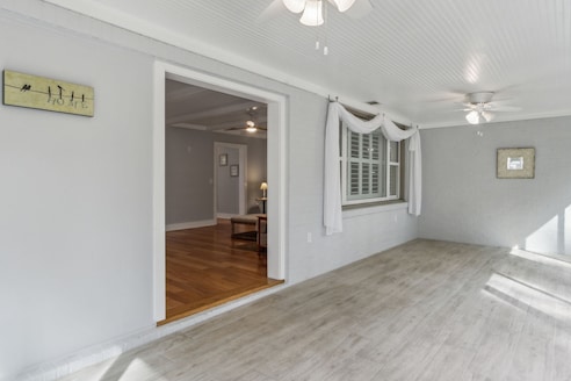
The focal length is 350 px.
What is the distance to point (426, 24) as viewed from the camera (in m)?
2.73

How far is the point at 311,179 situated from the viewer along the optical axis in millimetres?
4392

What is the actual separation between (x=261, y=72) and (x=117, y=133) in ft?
5.65

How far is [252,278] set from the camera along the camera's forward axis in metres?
4.10

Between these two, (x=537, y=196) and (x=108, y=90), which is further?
(x=537, y=196)

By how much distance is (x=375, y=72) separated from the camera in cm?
393

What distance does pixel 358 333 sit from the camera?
293 cm

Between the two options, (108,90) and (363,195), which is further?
(363,195)

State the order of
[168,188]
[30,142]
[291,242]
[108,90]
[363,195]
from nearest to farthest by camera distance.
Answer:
[30,142]
[108,90]
[291,242]
[363,195]
[168,188]

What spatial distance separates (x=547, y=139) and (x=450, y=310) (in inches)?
175

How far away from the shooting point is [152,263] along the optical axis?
269 centimetres

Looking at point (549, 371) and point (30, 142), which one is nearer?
point (30, 142)

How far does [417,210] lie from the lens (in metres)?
7.13

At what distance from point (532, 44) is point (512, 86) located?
1.58 meters

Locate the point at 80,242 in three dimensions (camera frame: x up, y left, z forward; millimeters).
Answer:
(-343, 1367, 2243)

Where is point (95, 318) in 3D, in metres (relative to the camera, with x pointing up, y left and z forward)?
(-0.89, 1.32, 2.35)

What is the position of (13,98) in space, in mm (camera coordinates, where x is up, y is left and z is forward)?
(533, 1574, 1898)

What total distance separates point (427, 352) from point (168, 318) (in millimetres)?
1999

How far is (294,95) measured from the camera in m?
4.09

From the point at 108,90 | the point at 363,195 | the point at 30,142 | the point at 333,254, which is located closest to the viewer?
the point at 30,142

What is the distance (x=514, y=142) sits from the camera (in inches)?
258

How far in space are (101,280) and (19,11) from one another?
176cm

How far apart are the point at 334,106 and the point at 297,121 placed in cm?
73
